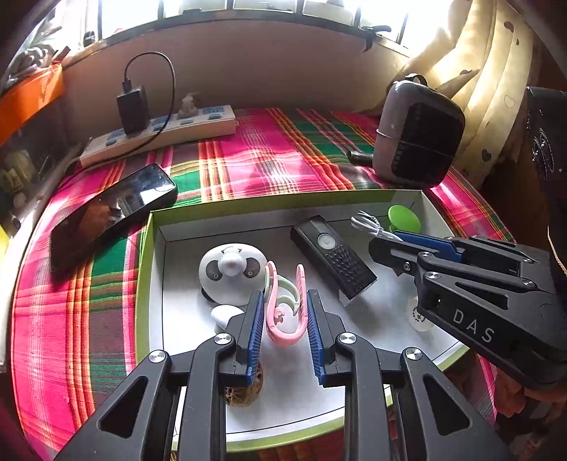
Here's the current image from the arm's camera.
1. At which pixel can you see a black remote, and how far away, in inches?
(333,259), 5.5 in
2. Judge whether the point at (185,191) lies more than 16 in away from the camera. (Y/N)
N
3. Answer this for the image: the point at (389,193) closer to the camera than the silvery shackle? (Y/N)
This photo doesn't show any silvery shackle.
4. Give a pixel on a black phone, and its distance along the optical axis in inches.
(110,209), 6.4 in
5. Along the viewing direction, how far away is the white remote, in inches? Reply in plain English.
I don't see the white remote anywhere in the frame.
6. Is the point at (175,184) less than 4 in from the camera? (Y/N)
N
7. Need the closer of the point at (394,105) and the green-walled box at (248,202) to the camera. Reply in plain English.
The green-walled box at (248,202), it seems.
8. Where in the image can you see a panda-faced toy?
(230,270)
